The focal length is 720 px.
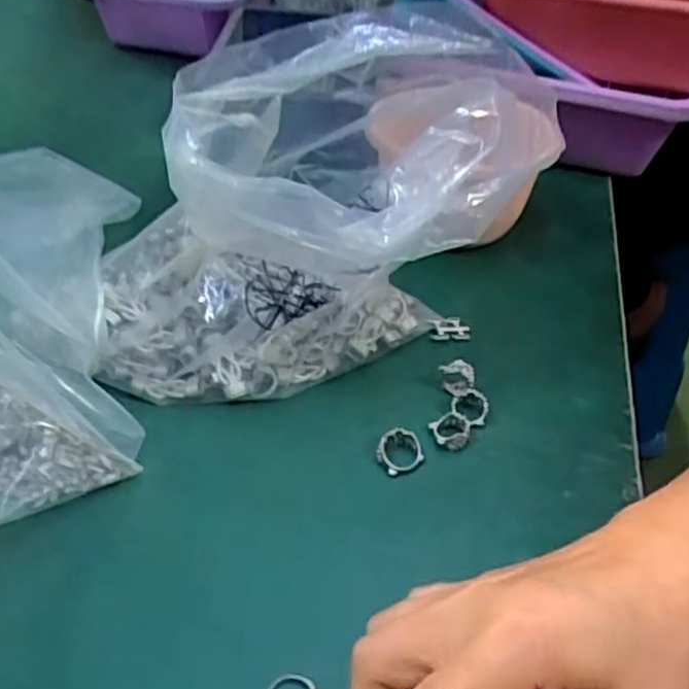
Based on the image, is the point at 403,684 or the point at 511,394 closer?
the point at 403,684

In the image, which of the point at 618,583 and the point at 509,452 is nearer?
the point at 618,583

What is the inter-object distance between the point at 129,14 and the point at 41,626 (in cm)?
80.4

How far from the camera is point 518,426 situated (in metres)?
0.444

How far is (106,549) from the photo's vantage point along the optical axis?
1.217 feet

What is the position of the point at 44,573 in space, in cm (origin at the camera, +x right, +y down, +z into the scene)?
(-14.8, 11.3, 35.5)

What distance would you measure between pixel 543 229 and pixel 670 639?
43.5cm

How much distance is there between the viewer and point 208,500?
397mm

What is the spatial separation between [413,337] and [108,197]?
26.2 cm

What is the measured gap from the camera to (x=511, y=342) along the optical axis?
1.646 ft

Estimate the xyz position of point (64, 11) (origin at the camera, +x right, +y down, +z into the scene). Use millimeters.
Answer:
(-392, -465, 1024)

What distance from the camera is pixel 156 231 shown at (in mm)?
545

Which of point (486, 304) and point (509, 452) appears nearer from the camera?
point (509, 452)

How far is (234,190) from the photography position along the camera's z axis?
1.293 ft

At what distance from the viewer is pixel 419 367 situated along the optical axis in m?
0.487

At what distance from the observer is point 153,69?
883 millimetres

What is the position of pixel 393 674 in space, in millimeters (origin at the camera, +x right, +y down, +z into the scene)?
(16, 110, 236)

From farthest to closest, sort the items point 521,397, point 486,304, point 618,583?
point 486,304 > point 521,397 > point 618,583

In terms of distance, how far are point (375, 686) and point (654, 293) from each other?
98.0 centimetres

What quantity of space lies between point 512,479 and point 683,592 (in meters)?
0.186

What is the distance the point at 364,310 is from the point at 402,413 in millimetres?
79

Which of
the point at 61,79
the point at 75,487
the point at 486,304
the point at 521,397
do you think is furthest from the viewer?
the point at 61,79

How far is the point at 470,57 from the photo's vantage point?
18.22 inches
